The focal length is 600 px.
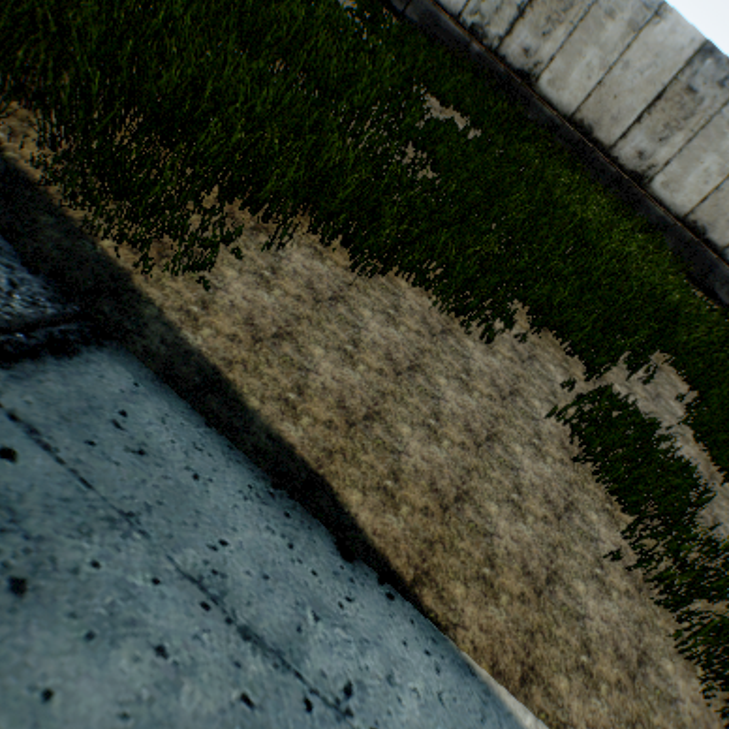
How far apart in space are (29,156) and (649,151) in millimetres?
14033

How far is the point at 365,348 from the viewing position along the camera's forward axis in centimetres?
555

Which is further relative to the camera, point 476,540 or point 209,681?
point 476,540

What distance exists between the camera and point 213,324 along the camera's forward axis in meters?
4.66

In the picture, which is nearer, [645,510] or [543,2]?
[645,510]

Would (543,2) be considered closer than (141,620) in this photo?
No

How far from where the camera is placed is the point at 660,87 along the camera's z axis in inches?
554

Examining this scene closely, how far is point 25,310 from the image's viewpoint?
3.64 m

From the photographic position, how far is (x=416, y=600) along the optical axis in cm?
393

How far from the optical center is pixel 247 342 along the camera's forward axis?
15.5 ft

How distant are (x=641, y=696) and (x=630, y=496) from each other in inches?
82.4

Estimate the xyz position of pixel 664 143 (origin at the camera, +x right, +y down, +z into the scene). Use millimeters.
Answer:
(7074, -5149, 14429)

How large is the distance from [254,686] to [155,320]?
2675 millimetres

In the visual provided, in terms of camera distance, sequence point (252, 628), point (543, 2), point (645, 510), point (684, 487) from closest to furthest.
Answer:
point (252, 628)
point (645, 510)
point (684, 487)
point (543, 2)

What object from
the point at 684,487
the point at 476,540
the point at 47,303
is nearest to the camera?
the point at 47,303

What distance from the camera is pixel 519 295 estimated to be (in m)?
8.18

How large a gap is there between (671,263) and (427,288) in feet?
30.5

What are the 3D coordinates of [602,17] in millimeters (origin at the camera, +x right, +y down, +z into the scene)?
(5382, -7774, 14042)

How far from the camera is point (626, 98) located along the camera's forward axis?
14417 mm

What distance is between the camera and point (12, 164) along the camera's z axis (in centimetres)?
463

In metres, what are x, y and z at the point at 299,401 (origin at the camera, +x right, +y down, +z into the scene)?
(-0.49, 0.30, 4.61)

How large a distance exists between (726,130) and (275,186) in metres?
12.6

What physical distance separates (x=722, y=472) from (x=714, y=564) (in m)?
2.29
